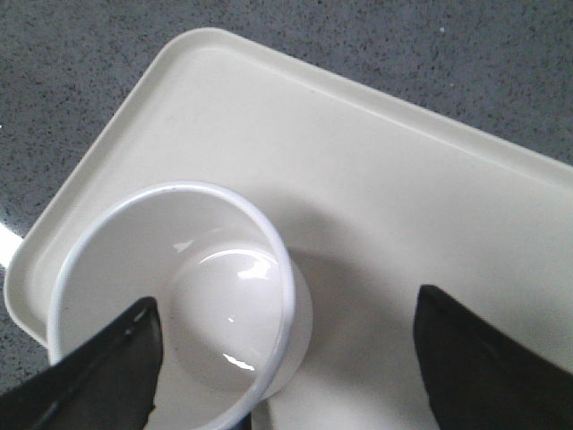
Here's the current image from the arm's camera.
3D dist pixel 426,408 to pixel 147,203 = 16.1 cm
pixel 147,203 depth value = 17.9 cm
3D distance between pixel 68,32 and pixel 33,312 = 20.8 cm
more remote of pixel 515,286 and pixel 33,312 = Pixel 33,312
